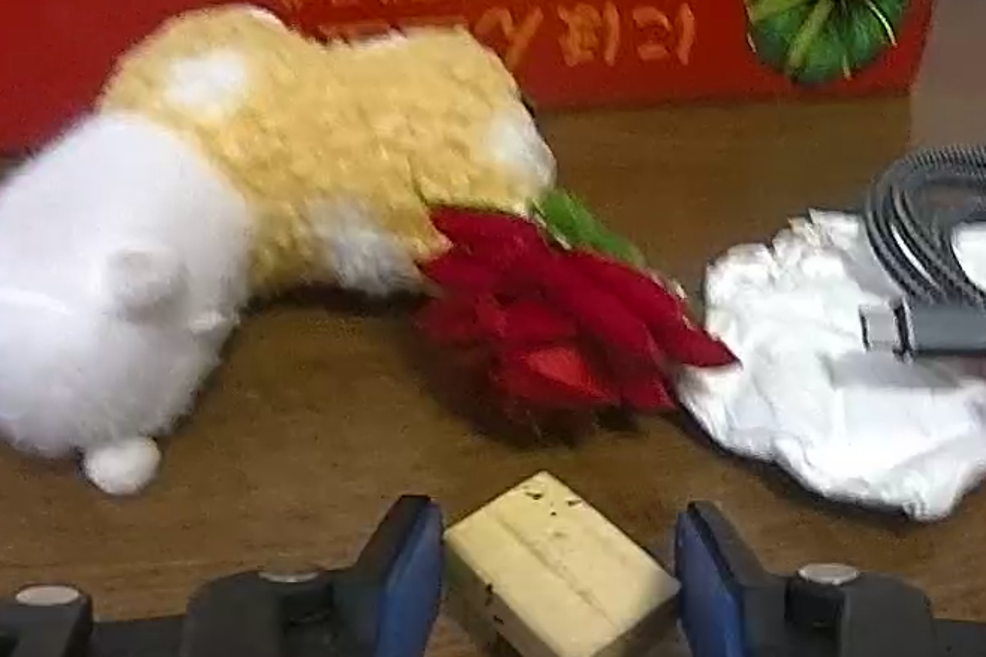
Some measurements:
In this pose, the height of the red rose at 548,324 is 4.7 centimetres.
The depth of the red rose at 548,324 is 19.0 centimetres.
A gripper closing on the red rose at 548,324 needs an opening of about 3.0 centimetres.
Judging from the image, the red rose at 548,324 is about 4.8 centimetres long.
